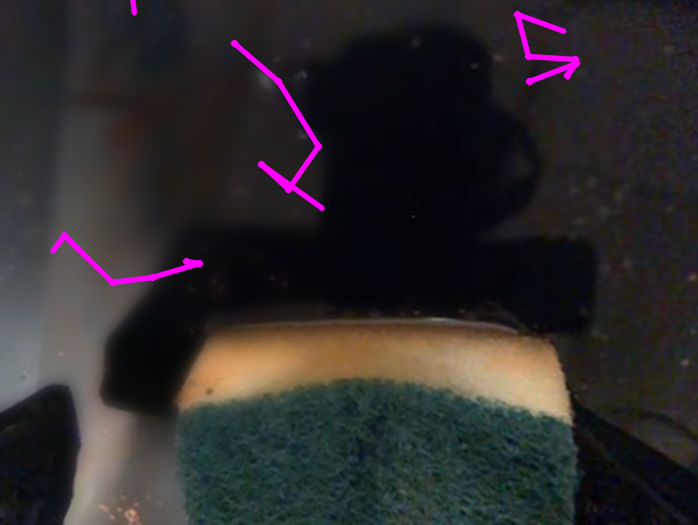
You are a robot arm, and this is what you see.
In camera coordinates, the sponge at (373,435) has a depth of 8 centimetres.
